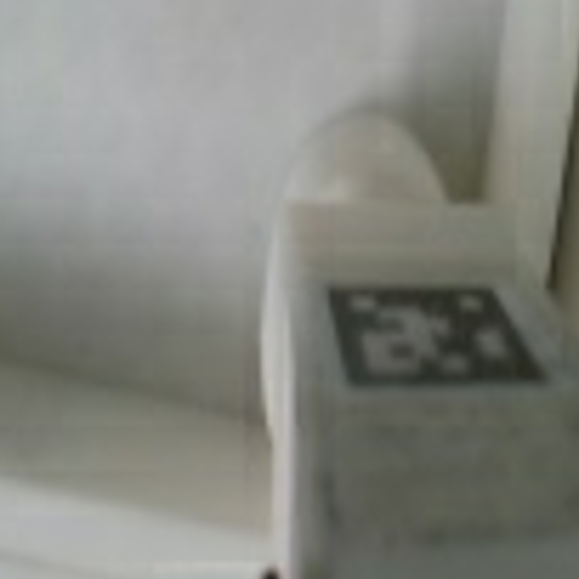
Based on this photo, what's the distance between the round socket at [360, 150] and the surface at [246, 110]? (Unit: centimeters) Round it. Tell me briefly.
The round socket at [360, 150] and the surface at [246, 110] are 2 centimeters apart.
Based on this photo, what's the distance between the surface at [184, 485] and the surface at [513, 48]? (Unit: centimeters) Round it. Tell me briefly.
The surface at [184, 485] and the surface at [513, 48] are 7 centimeters apart.
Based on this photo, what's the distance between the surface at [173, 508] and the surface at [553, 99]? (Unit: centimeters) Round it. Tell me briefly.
The surface at [173, 508] and the surface at [553, 99] are 7 centimeters apart.
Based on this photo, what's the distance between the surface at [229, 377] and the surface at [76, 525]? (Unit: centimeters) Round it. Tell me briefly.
The surface at [229, 377] and the surface at [76, 525] are 3 centimeters apart.
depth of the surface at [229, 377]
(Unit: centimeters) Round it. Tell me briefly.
The camera sees the surface at [229, 377] at a depth of 16 centimeters.
